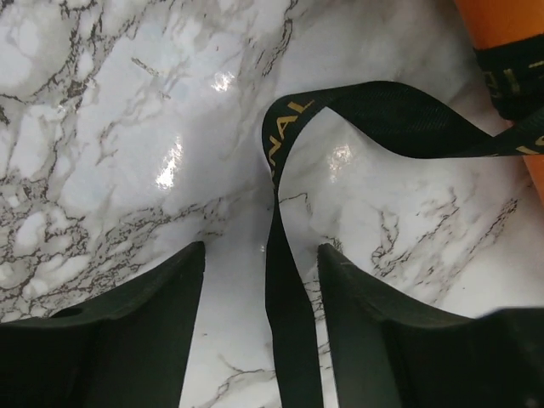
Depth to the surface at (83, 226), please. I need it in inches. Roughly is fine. 6 in.
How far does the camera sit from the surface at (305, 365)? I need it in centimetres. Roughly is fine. 18 cm.
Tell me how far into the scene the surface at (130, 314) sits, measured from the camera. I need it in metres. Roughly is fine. 0.07 m.
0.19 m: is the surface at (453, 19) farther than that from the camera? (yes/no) No.
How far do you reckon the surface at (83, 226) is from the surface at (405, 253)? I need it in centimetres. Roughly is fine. 15 cm.
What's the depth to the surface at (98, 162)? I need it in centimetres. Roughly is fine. 13 cm.
